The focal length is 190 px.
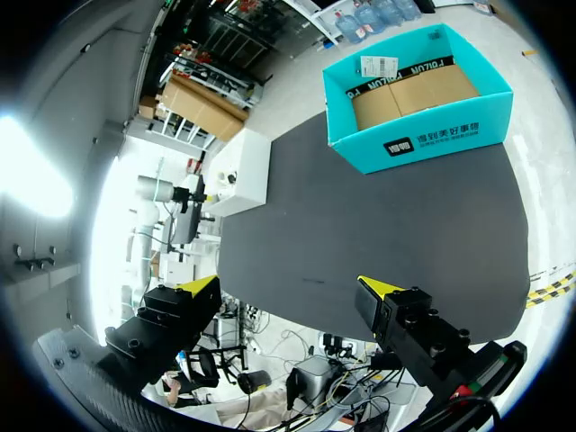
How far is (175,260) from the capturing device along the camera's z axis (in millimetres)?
3512

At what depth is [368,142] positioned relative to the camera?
32.4 cm

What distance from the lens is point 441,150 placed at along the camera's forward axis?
290 millimetres

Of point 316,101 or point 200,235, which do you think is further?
point 316,101

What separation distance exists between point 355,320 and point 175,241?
7.517ft

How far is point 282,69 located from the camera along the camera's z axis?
2822mm

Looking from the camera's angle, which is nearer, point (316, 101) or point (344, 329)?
point (344, 329)

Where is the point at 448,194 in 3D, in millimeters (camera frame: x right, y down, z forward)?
(328, -36, 289)

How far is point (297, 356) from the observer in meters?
1.297

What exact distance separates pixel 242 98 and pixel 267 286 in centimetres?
355.8

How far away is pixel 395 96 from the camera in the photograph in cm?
39.9

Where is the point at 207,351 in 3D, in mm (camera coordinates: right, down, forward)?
(-874, 1487, 1490)

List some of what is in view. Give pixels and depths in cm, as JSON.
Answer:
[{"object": "teal box", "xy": [418, 100], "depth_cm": 34.7}, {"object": "shoebox", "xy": [244, 166], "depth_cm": 69.1}]

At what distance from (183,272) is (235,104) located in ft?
11.663

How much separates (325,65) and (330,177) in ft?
7.697

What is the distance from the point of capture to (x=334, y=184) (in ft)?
1.710

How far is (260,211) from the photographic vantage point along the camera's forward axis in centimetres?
75.7

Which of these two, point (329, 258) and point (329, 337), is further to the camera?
point (329, 337)
